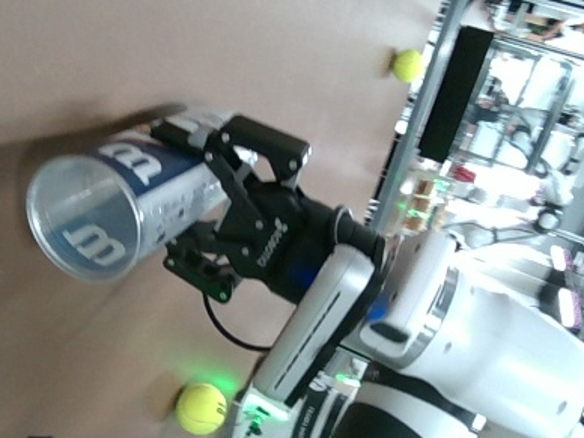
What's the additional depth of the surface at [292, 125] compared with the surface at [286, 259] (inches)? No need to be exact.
roughly 14 in

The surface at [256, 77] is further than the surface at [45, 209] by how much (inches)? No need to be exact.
roughly 11 in

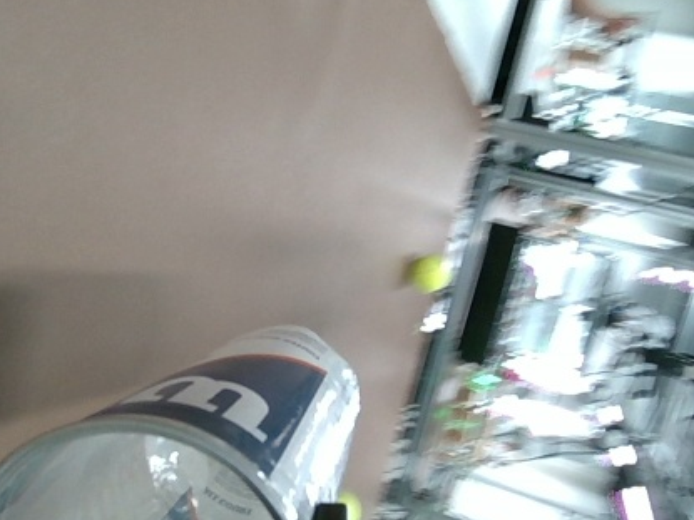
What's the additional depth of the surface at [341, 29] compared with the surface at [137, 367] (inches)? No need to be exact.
roughly 7 in

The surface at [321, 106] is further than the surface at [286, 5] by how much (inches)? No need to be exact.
roughly 4 in

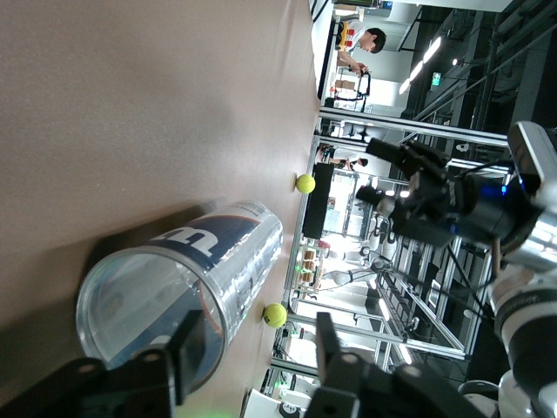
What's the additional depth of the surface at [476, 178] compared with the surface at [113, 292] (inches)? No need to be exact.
roughly 8 in

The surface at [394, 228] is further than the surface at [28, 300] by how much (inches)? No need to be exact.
roughly 11 in

